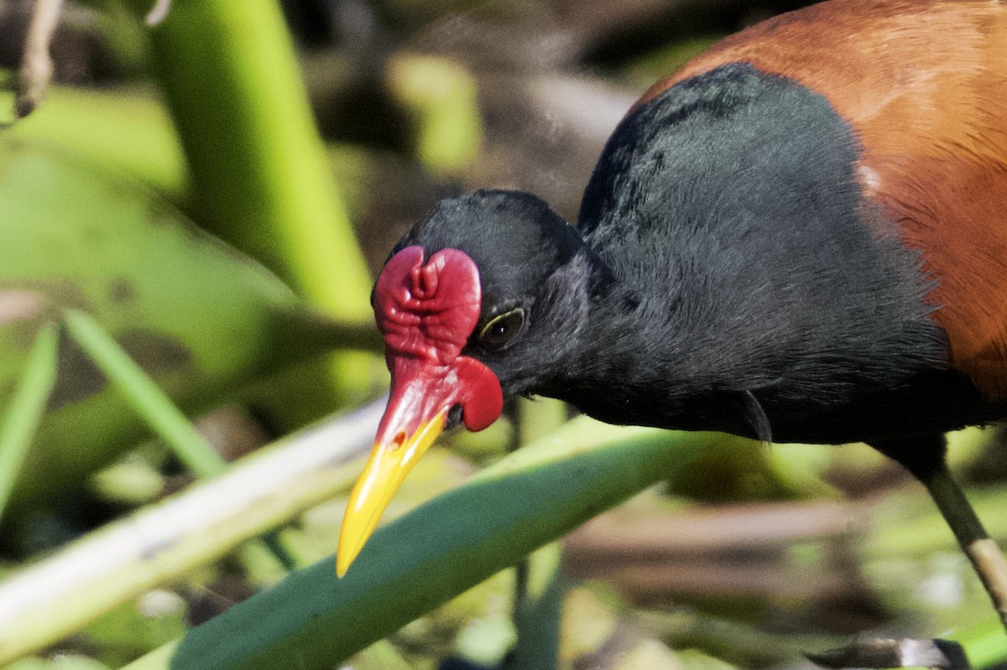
What's the actual width across the green plant stem at (145, 394) in cm?
=> 0.5cm
Guess how far the green plant stem at (145, 394) is from the lens.
Options: 67.2cm | 30.7cm
=> 30.7cm
